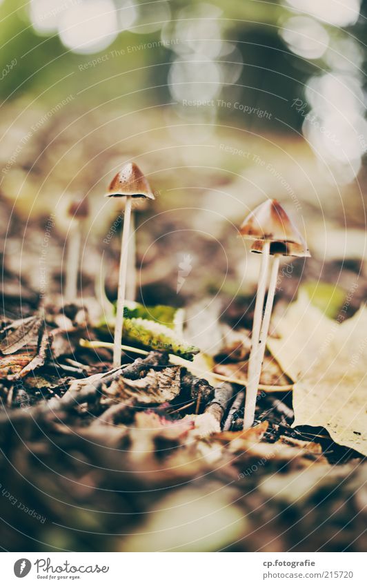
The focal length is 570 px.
Prompt: From end to end, how long is the twig at (189,367)?
Response: 0.09 metres

Prompt: From the camera, how far is the twig at (189,367)?
Response: 0.23 metres

Prompt: If I drew a straight line from the brown mushroom cap at (273,230) to the twig at (189,367), how long would it be?
Response: 0.07 metres

